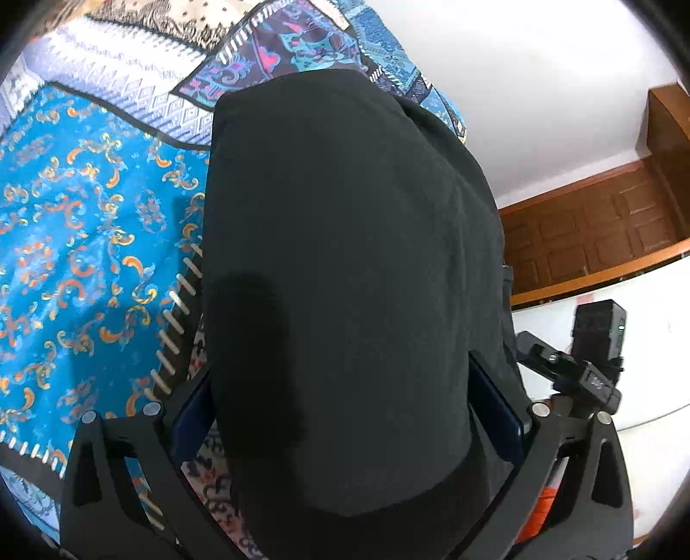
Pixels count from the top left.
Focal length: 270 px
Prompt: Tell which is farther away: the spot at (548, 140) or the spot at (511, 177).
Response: The spot at (511, 177).

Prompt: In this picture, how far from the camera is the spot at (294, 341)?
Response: 6.8 centimeters.

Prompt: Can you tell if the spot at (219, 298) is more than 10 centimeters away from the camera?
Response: No.

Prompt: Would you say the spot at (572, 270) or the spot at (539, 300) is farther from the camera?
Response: The spot at (572, 270).

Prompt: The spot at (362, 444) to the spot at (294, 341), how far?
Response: 3.4 centimeters.

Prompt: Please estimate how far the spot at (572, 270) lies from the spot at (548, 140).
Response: 92.0 centimeters.

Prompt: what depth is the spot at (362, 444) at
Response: 6.1 centimeters.

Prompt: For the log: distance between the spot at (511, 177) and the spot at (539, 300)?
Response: 113.2 centimeters.

